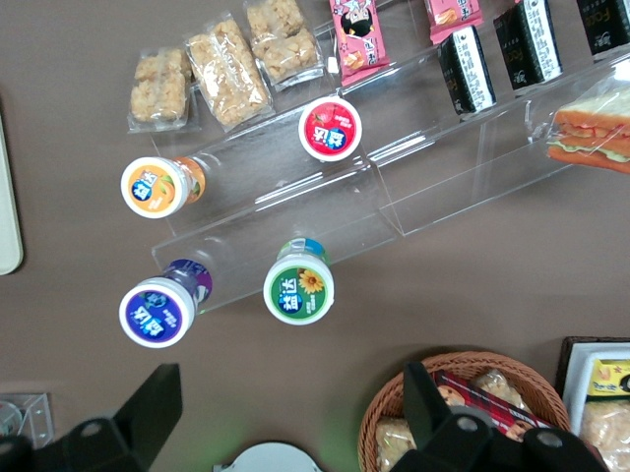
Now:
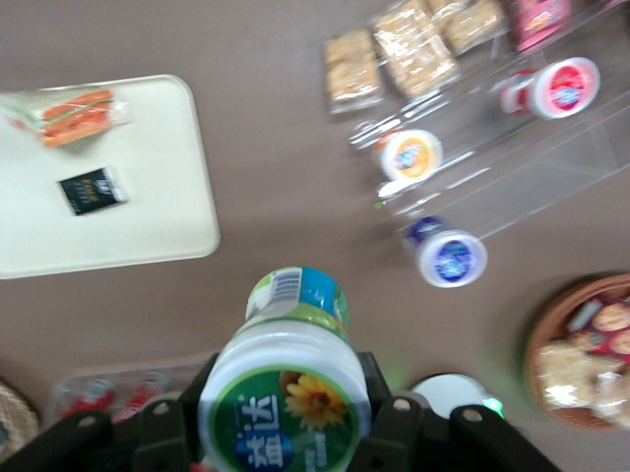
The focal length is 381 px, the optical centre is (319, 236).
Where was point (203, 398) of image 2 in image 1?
on the gripper
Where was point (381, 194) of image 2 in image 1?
hidden
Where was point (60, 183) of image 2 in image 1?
out of view
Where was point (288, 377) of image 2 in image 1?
out of view
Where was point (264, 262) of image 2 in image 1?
[74, 289]
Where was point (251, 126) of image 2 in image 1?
[63, 139]
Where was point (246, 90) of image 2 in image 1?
[59, 100]
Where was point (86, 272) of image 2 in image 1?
out of view
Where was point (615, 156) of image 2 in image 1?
[468, 217]
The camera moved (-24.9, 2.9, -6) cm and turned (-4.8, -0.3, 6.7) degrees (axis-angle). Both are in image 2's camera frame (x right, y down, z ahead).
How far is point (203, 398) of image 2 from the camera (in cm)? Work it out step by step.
Same point in image 1: it moves with the camera, so can't triangulate
Estimated depth ≈ 11.2 cm
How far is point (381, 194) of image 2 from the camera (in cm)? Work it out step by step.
Same point in image 1: hidden, so can't triangulate
Estimated depth ≈ 57.1 cm
